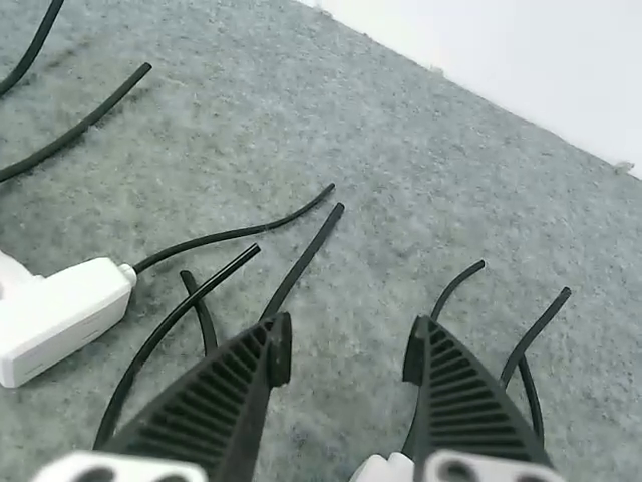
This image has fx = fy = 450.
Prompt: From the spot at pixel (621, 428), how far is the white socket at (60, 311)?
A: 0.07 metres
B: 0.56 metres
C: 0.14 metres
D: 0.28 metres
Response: D: 0.28 metres

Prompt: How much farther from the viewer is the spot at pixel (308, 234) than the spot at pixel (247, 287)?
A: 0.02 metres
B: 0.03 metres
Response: B: 0.03 metres

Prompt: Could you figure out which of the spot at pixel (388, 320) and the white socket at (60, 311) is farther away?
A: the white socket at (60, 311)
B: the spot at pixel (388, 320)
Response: B: the spot at pixel (388, 320)

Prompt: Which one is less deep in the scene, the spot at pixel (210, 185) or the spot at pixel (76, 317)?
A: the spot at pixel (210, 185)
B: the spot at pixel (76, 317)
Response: B: the spot at pixel (76, 317)

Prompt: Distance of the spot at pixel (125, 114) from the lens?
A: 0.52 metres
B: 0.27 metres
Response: B: 0.27 metres

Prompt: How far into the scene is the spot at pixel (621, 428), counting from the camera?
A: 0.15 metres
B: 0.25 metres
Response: B: 0.25 metres

